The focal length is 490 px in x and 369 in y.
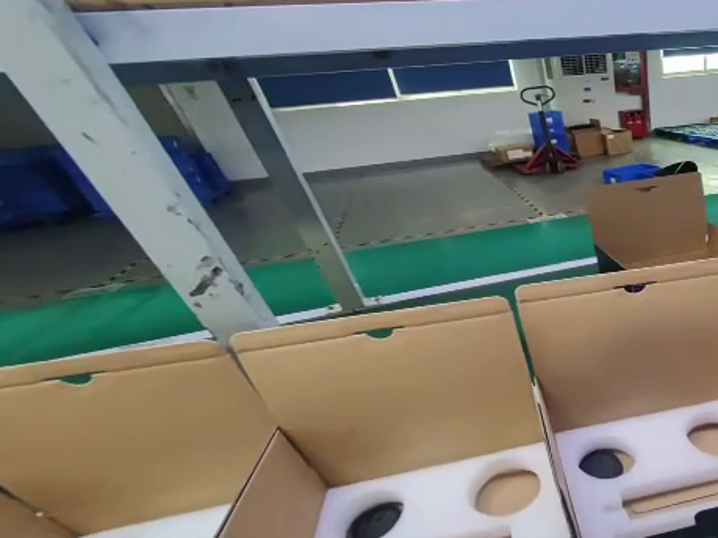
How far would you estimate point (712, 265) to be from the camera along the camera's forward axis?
1.151 feet

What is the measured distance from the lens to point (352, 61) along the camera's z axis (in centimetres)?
75.2

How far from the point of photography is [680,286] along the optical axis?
1.194 feet

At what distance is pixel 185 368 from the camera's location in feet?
1.54

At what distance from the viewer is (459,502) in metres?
0.45

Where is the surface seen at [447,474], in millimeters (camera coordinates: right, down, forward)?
(76, 258, 474)

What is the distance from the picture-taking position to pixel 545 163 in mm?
4973

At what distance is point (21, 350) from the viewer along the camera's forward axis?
1.32m

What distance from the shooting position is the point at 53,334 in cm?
136.3

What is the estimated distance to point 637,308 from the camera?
1.243 ft
